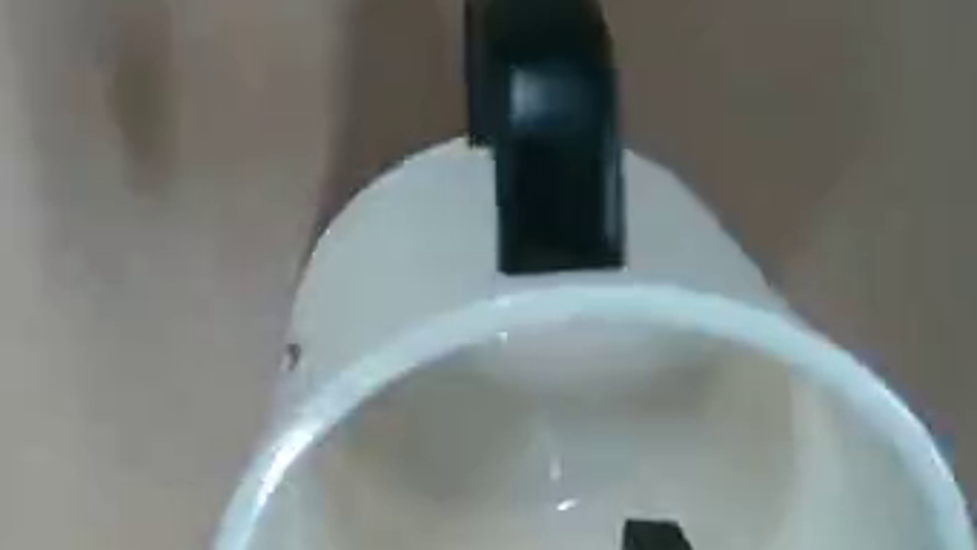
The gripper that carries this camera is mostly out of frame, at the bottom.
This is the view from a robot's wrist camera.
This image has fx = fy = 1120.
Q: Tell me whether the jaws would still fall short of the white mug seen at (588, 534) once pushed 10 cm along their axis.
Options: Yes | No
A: No
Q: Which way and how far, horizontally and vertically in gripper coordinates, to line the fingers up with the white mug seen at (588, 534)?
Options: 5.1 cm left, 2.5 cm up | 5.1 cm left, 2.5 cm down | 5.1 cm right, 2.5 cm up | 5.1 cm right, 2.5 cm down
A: 5.1 cm right, 2.5 cm down
